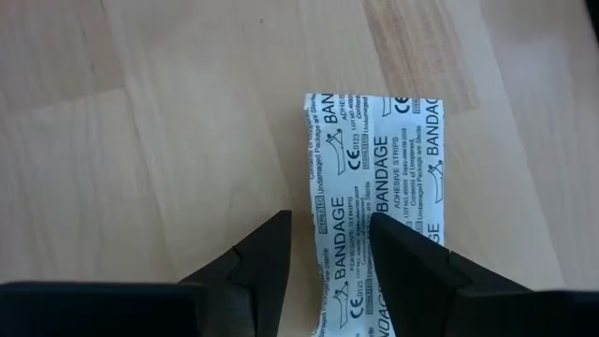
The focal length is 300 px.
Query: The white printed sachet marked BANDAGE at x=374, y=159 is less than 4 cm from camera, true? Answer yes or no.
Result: No
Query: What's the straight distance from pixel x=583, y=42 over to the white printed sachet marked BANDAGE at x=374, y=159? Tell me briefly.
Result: 10.1 cm
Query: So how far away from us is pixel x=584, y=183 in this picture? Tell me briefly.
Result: Close to 11.9 cm.
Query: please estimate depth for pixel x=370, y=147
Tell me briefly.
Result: Maybe 10.6 cm.
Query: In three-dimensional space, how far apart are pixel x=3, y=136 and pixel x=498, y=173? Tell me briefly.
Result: 18.0 cm
